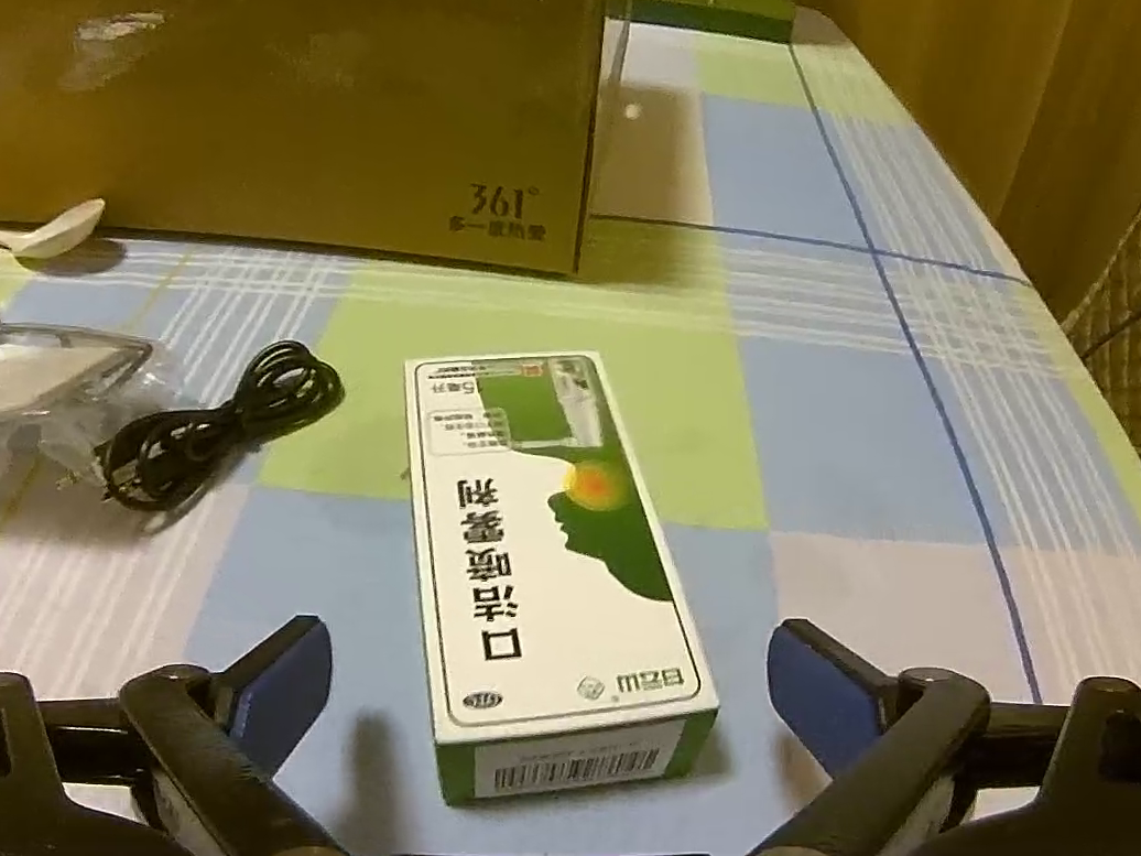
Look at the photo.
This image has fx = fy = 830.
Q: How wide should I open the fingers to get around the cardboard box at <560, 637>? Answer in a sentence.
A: Edge to edge, the cardboard box at <560, 637> spans 5.5 cm.
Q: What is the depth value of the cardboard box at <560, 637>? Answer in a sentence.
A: Seen from the camera, the cardboard box at <560, 637> lies at a depth of 16.3 cm.
